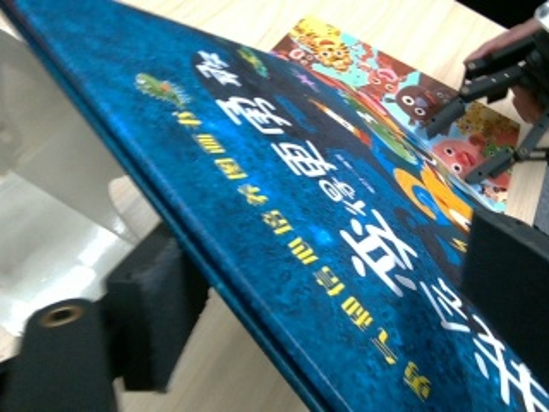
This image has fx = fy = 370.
1. Calculate the distance from the point at (500,160) to the point at (472,72). Measure in centimeters. Answer in JSON.
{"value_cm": 7.8}
2. how far is it the point at (184,366) to the point at (290,215)
Measure in centimeters. Answer in JSON.
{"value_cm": 19.3}
3. Which is closer: the point at (409,110), the point at (472,72)? Answer in JSON.
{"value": "point at (472,72)"}
4. At what distance from the camera does the point at (500,160) appear? Measure in centimeters. Answer in JSON.
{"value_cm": 28.3}
